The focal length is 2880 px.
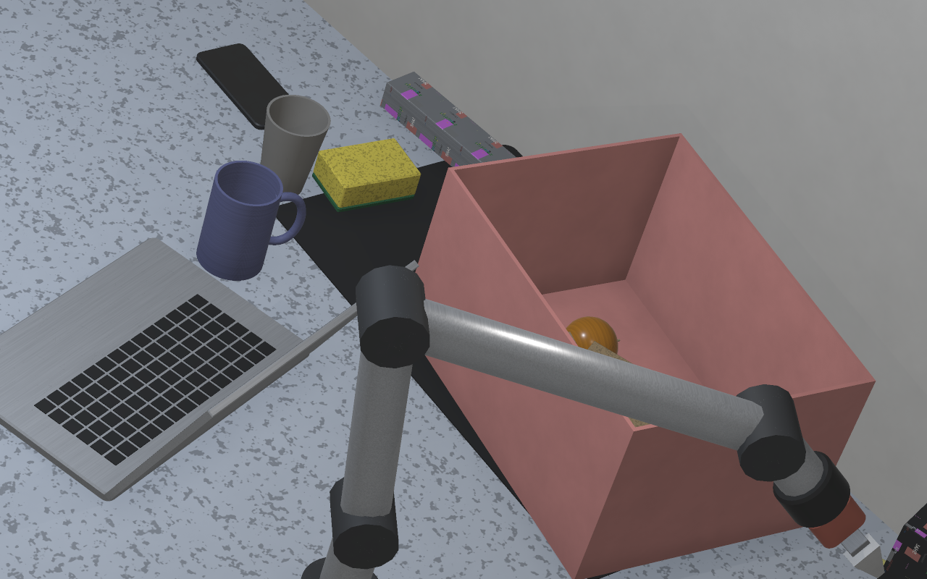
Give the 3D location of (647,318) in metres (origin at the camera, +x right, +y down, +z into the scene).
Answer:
(0.210, 0.033, 3.286)

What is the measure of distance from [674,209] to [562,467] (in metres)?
0.41

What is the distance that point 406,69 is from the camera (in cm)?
403.6

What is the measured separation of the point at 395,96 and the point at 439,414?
0.51m

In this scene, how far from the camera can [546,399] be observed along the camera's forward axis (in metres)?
2.94

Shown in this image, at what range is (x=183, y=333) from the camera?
306.6 cm

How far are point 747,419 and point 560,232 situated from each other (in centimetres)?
55.7

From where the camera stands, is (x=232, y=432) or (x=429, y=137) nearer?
(x=232, y=432)

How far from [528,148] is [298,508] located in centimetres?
108.3

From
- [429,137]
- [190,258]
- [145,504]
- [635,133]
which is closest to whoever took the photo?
[145,504]

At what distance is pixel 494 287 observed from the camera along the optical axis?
3.00 meters

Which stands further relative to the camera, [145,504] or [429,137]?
[429,137]

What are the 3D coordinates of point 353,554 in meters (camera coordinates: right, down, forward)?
(-0.105, 0.252, 2.743)

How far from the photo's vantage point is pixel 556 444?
9.640 ft

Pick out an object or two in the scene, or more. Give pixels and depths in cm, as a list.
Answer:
- sponge [366,174]: 329.4 cm
- laptop [140,366]: 301.2 cm

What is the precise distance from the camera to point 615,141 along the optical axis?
377.2cm

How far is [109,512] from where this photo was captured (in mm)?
2866

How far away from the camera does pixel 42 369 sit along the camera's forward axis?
9.759ft
